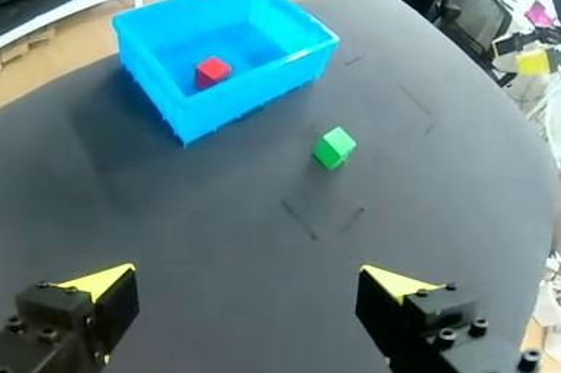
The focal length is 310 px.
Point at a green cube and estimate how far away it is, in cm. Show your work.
Pixel: (333, 148)
Edge pixels: (319, 163), (348, 134)
Apparent size = sqrt((348 - 319)^2 + (163 - 134)^2) = 41 px
True size ≈ 4.4 cm
Distance from the camera = focal length * true size / apparent size = 310 * 4.4 / 41 = 33.3 cm
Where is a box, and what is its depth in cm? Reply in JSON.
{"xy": [205, 108], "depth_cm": 28.0}
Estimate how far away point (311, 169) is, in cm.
32.2
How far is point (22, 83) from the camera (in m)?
1.174
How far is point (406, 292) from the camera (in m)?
0.070
